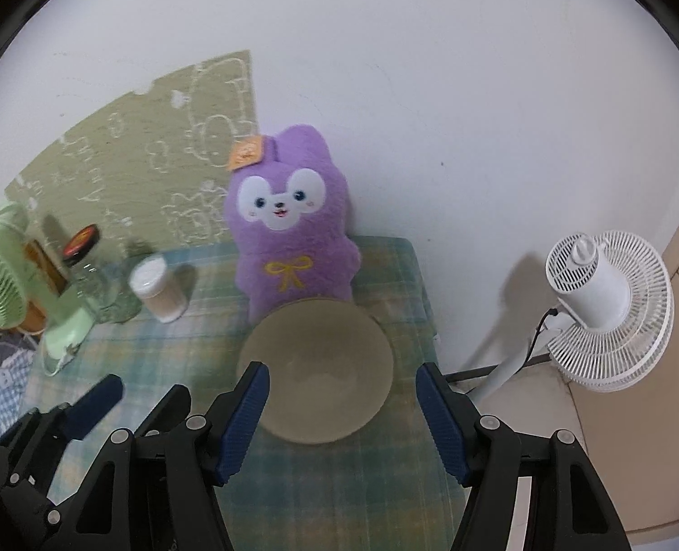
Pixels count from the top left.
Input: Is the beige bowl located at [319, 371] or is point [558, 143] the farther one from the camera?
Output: Point [558, 143].
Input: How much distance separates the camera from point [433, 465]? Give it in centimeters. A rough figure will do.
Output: Approx. 20 centimetres.
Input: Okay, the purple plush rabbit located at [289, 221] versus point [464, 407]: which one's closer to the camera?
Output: Point [464, 407].
